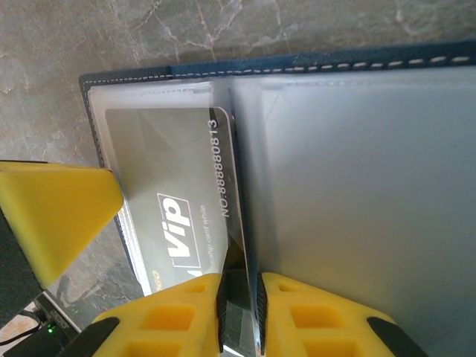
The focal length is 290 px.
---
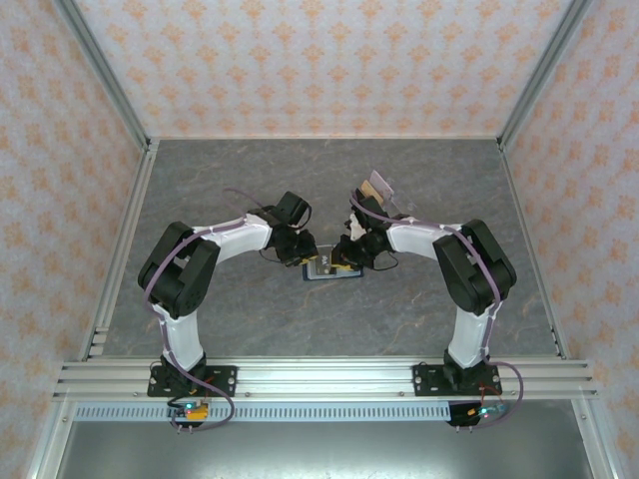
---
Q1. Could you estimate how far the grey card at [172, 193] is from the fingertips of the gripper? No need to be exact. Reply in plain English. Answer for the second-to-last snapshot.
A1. Measured from the fingertips, the grey card at [172, 193] is 0.04m away.

